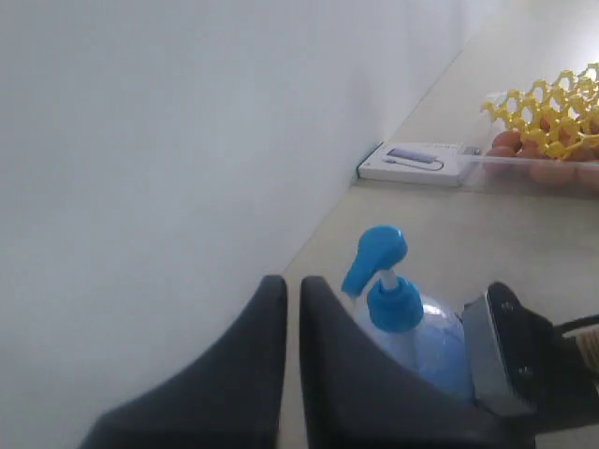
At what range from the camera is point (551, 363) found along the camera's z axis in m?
0.304

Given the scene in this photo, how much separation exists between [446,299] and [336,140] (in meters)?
0.322

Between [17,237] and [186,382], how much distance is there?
0.338m

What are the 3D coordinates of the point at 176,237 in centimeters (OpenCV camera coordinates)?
(-12.8, 3.5, 49.0)

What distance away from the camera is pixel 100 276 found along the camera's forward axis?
1.345ft

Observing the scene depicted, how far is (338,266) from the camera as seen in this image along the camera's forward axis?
0.701 metres

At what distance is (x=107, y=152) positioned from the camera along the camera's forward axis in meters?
0.406

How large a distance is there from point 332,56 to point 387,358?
2.354 feet

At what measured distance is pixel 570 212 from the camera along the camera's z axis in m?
0.655

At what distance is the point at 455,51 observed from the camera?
1206 mm

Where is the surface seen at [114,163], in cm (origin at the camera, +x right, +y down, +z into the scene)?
(-16.3, -3.6, 41.4)

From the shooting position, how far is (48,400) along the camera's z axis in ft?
1.226

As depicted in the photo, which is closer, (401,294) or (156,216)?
(401,294)

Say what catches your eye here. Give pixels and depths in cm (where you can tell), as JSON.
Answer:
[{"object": "white flat box", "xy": [411, 160], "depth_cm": 84.7}, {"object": "clear tray", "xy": [538, 170]}]

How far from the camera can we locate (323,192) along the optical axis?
2.494 feet

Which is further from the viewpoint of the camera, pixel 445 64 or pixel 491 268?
pixel 445 64

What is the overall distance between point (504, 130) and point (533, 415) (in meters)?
0.636

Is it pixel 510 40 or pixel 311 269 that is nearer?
pixel 311 269
